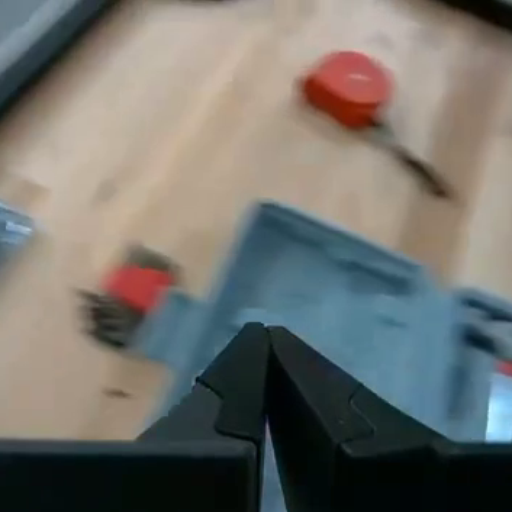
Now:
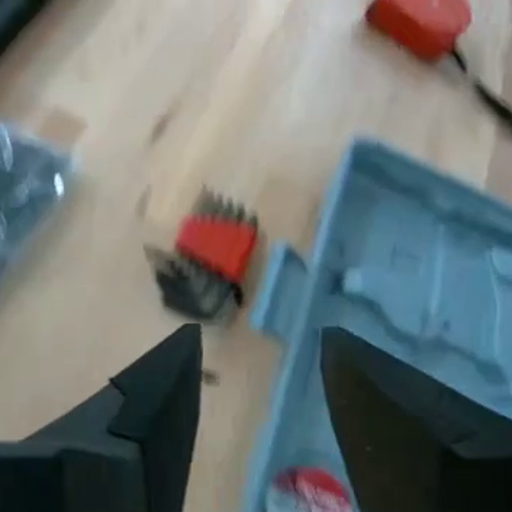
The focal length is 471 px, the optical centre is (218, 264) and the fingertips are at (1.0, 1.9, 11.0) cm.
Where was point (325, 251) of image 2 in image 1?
[224, 293]
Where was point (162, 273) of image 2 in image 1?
[93, 312]
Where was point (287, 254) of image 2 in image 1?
[182, 296]
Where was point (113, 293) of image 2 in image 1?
[50, 327]
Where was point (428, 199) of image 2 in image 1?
[328, 250]
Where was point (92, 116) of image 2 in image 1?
[51, 184]
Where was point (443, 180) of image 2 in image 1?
[339, 235]
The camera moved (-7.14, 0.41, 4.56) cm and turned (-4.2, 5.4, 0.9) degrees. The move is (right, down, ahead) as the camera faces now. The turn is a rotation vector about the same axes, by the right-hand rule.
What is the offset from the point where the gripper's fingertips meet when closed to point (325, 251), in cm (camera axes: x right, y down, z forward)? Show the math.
In image 1: (224, 293)
Lens distortion: small
Without the rotation = (224, 293) rotated by (4.2, -5.4, -0.9) degrees = (180, 259)
Parallax in x = 180 - 325 = -145 px
Pixels from centre = 180 - 218 = -38 px
Depth = (focal length * move right - pixels from centre * move ahead) / parallax = (471 * (-7.14) - (-38) * 4.56) / (-145) = (-3362.94 - (-173.28)) / (-145) = -3189.66 / (-145) = 22.0 cm
Right of the camera = (x - centre x) * depth / focal length = (325 - 218) * 22.0 / 471 = 5.0 cm
Down from the camera = (y - centre y) * depth / focal length = (251 - 264) * 22.0 / 471 = -0.6 cm
From the fingertips = (right, down, depth) - fingertips = (5.0, -0.6, 22.0) - (1.0, 1.9, 11.0) = (4.0, -2.5, 11.0) cm
Would closing now pinch that exact spot? no
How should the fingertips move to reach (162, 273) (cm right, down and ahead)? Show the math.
In image 1: (93, 312)
Lens distortion: small
Without the rotation = (93, 312) rotated by (4.2, -5.4, -0.9) degrees = (45, 281)
Parallax in x = 45 - 162 = -117 px
Pixels from centre = 45 - 218 = -173 px
Depth = (focal length * move right - pixels from centre * move ahead) / parallax = (471 * (-7.14) - (-173) * 4.56) / (-117) = (-3362.94 - (-788.88)) / (-117) = -2574.06 / (-117) = 22.0 cm
Right of the camera = (x - centre x) * depth / focal length = (162 - 218) * 22.0 / 471 = -2.6 cm
Down from the camera = (y - centre y) * depth / focal length = (273 - 264) * 22.0 / 471 = 0.4 cm
From the fingertips = (right, down, depth) - fingertips = (-2.6, 0.4, 22.0) - (1.0, 1.9, 11.0) = (-3.6, -1.5, 11.0) cm
Would closing now pinch that exact spot? no
